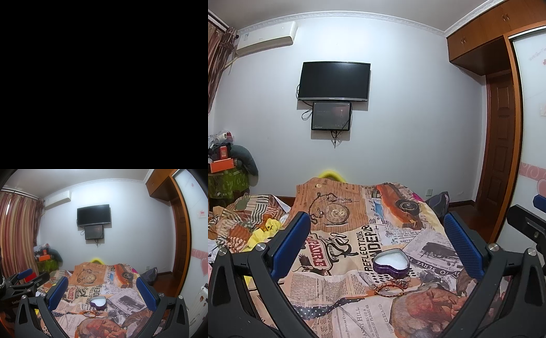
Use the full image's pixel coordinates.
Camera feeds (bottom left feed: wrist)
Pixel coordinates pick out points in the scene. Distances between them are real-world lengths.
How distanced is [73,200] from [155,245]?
227.2cm

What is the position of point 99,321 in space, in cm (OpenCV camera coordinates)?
(-0.6, 28.8, 25.7)

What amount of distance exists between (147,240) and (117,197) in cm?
118.7

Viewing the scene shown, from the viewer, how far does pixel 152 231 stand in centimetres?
150.0

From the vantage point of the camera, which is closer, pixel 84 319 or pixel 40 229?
pixel 84 319

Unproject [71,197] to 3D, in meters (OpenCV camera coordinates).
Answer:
(-0.762, -1.471, 1.570)

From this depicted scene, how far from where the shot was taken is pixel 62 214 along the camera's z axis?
1.684m

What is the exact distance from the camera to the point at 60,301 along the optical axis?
0.396 meters

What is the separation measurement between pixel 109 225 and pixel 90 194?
3.139 feet

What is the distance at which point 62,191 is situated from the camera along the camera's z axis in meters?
1.520

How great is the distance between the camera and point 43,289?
2.365 feet

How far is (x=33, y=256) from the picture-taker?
4.822 feet

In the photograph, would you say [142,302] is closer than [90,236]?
Yes

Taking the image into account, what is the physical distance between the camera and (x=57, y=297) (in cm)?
7.9

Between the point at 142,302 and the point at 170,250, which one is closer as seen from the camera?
the point at 142,302

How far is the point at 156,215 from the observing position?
1.402m

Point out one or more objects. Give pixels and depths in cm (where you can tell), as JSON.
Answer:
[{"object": "dark bag", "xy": [150, 274], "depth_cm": 140.5}, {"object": "white suitcase", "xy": [200, 299]}]

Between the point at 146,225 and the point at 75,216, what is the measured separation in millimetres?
1629
